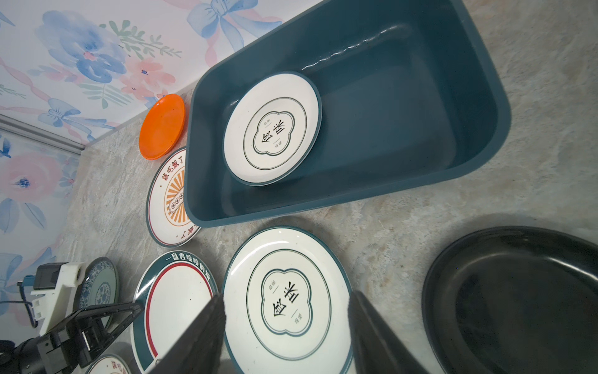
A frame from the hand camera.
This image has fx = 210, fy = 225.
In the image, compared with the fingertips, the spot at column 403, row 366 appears lower.
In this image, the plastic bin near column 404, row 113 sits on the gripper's right.
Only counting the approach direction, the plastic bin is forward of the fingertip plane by 210 mm.
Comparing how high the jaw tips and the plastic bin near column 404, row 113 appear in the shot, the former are lower.
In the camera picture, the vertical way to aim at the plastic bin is up.
